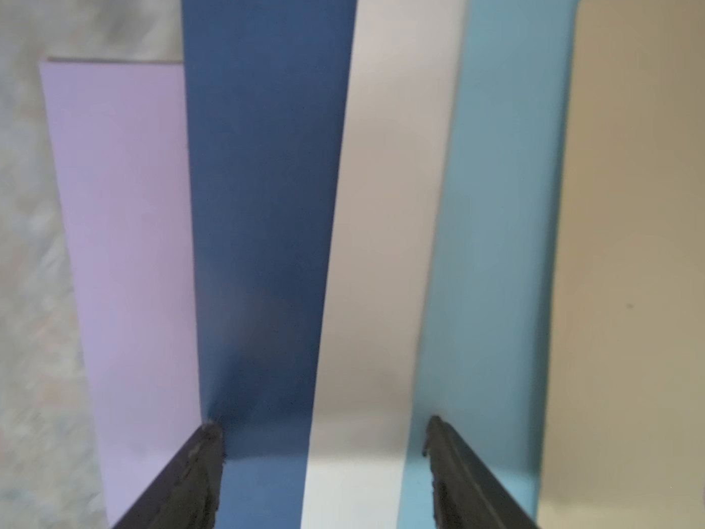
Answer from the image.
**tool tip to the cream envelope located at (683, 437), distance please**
around 93 mm

